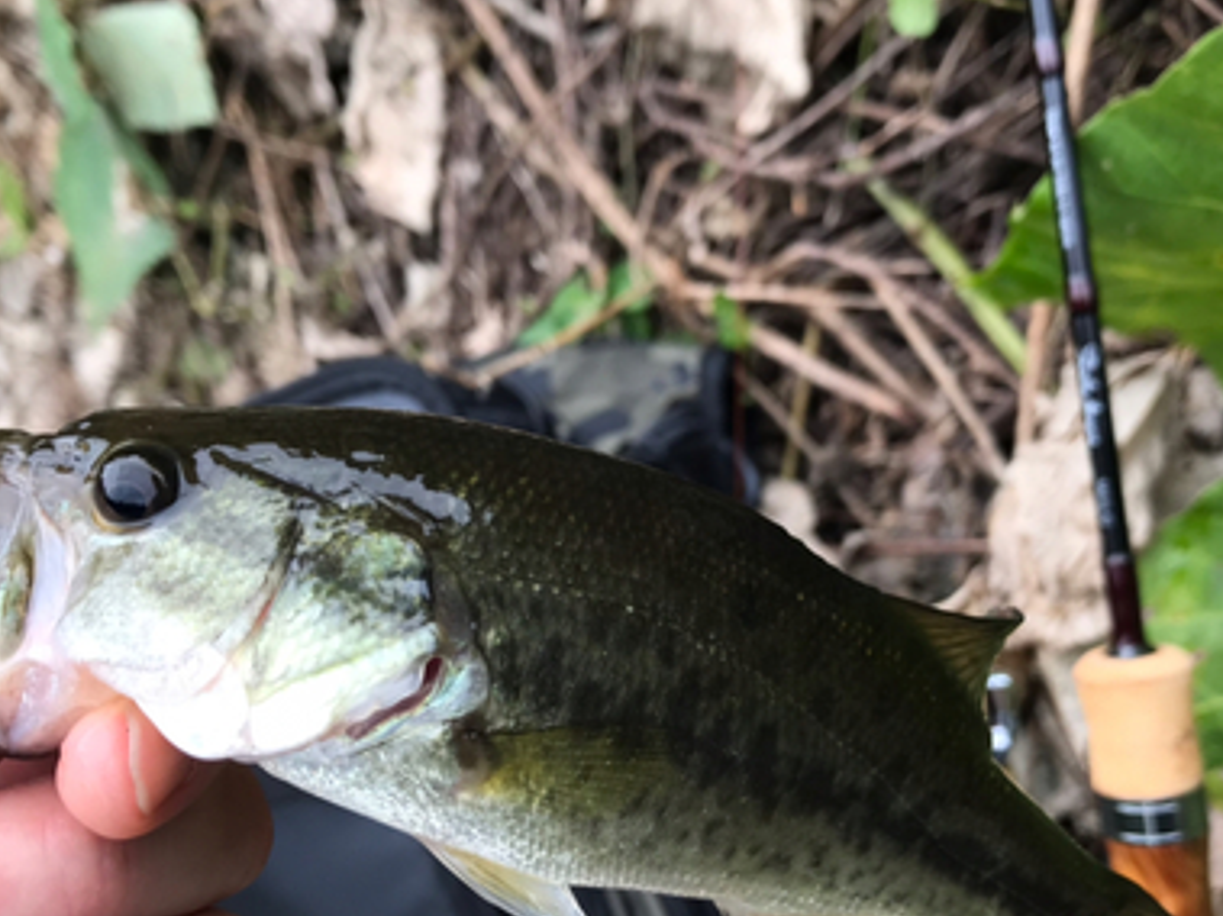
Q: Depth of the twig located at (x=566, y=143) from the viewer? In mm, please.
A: Relative to the camera, the twig located at (x=566, y=143) sits at a depth of 381 mm.
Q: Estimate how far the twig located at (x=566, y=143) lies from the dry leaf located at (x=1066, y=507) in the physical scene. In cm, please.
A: The straight-line distance between the dry leaf located at (x=1066, y=507) and the twig located at (x=566, y=143) is 17.2 cm.
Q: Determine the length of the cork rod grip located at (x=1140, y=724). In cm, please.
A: The estimate for the length of the cork rod grip located at (x=1140, y=724) is 2.3 cm.
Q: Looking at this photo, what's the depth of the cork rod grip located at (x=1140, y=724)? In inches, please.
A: The cork rod grip located at (x=1140, y=724) lies at roughly 9.0 in from the camera.
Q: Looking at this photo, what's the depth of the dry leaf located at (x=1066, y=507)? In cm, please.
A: The z-distance from the camera to the dry leaf located at (x=1066, y=507) is 28.9 cm.
